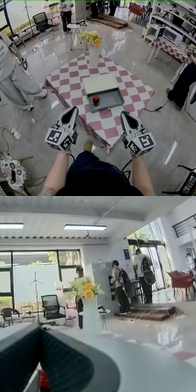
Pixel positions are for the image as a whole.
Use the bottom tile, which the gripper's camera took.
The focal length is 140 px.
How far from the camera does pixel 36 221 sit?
3.067 m

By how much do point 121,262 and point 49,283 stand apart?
2.868m

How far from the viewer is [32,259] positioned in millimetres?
4150

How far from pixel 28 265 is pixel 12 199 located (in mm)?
2505

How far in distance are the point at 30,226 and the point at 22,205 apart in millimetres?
1176

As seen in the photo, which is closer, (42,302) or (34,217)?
(34,217)

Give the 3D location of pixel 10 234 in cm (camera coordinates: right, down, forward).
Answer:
(-261.3, -179.0, 339.9)

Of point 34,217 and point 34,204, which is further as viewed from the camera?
point 34,217

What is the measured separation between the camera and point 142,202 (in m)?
3.323

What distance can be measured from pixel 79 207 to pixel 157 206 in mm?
2389

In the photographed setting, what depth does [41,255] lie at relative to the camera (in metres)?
4.313

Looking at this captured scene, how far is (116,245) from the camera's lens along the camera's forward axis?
553.9cm

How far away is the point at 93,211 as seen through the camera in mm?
3130

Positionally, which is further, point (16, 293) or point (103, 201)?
point (16, 293)

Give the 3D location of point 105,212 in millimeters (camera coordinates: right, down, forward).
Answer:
(314, -1944, 3191)

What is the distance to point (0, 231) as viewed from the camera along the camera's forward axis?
305.9 centimetres

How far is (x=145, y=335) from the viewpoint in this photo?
309.9cm
